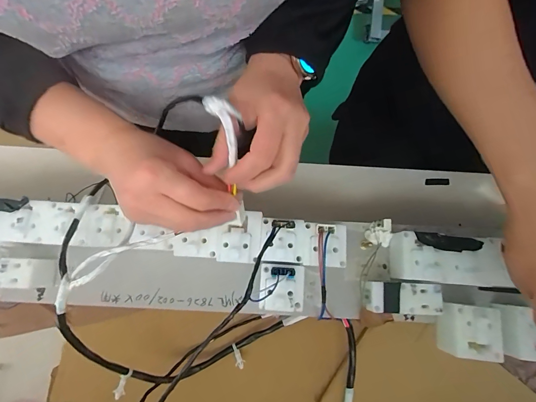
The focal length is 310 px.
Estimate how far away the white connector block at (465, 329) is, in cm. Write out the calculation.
Opposite edges: (436, 332), (501, 332)
Physical span ≈ 6.8 cm
Apparent span = 501 − 436 = 65 px
Depth = focal length × physical span ÷ apparent span = 310 × 6.8 ÷ 65 = 32.4 cm
